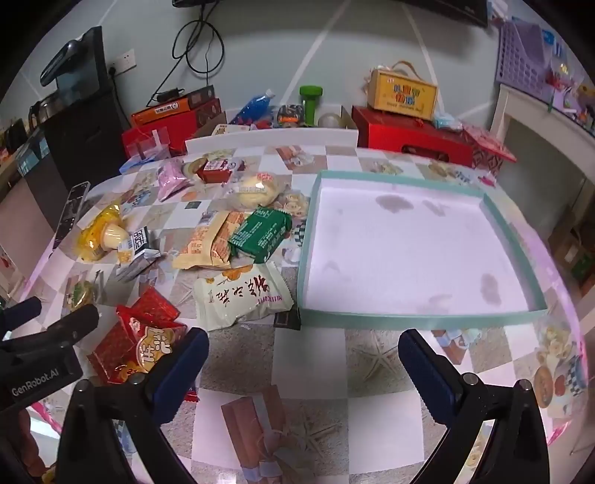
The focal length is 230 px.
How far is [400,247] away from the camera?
9.78 inches

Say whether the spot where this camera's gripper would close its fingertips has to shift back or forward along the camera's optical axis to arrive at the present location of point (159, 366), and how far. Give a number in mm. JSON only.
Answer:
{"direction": "back", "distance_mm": 62}

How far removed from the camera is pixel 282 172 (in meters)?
0.369

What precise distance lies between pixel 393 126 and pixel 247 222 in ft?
1.529

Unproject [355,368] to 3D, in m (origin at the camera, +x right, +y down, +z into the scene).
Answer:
(0.044, 0.086, 0.170)

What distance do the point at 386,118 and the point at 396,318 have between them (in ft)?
1.889

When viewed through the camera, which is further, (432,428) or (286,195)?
(286,195)

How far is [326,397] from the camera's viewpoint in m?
0.155

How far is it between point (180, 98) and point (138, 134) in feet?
0.616

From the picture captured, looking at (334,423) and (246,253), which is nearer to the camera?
(334,423)

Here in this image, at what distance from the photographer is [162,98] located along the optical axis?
46.5cm

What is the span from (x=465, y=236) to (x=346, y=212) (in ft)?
0.568

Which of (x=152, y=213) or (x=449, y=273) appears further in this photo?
(x=152, y=213)

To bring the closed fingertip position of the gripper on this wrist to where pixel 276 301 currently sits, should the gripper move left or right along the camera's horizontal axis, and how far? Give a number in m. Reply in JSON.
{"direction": "left", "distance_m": 0.023}

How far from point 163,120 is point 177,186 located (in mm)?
375

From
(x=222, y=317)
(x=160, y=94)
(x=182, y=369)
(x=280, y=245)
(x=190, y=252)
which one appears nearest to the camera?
(x=182, y=369)

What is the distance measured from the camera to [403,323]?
180 mm

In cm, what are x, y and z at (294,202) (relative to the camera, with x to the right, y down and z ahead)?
(-0.9, -8.5, 31.5)

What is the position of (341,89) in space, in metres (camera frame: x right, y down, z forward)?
(0.131, -0.561, 0.577)

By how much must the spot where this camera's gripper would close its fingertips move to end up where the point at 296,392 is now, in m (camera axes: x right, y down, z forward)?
(-0.005, 0.065, 0.030)

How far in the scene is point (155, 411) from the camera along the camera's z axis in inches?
2.00

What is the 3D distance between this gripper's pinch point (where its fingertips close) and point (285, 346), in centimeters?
6.7

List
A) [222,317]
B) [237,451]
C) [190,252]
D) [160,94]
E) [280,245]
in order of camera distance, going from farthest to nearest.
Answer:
[160,94], [280,245], [190,252], [222,317], [237,451]

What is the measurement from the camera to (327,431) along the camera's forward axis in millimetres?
137

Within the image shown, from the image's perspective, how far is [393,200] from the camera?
1.012 feet

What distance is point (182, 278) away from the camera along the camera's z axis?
0.232 meters

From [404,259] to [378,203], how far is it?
106 mm
